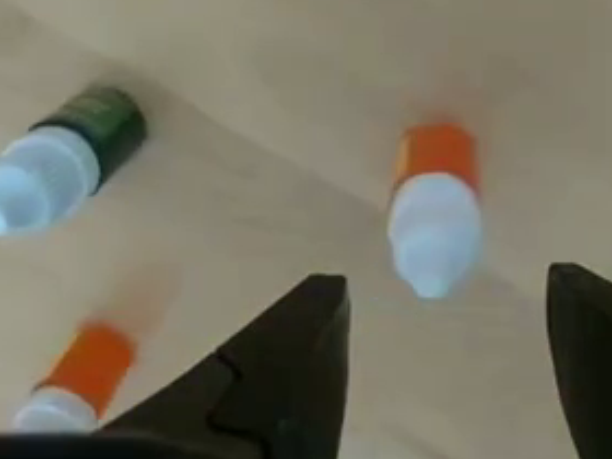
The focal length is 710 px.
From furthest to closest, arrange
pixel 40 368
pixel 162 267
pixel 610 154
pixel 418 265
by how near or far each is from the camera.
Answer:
pixel 40 368, pixel 162 267, pixel 610 154, pixel 418 265

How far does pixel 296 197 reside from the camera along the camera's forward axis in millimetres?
173

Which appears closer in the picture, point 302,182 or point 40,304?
point 302,182

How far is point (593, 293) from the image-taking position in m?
0.089

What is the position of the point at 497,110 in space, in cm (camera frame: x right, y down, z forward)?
(4.2, -2.6, 15.0)

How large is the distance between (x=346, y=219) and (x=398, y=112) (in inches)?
1.22

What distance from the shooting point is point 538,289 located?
6.72 inches

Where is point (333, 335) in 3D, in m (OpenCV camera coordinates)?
(0.003, 0.012, 0.084)

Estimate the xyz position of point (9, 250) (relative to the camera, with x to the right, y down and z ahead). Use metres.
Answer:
(-0.079, 0.005, 0.201)

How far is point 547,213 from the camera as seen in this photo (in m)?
0.160

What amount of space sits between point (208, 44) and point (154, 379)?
10.4cm

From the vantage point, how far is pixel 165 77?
164 millimetres

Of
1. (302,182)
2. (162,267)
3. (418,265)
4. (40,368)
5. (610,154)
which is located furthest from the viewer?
(40,368)

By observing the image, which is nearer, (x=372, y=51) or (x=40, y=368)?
(x=372, y=51)

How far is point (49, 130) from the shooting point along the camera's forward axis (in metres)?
0.146

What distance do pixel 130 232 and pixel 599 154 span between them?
0.118 meters

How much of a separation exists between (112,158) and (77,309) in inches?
2.66

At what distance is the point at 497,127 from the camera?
152 millimetres

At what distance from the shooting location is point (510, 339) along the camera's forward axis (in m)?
0.180

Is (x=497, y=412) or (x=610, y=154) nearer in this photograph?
(x=610, y=154)

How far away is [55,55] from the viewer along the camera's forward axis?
167 millimetres

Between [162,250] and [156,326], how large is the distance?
0.085 feet
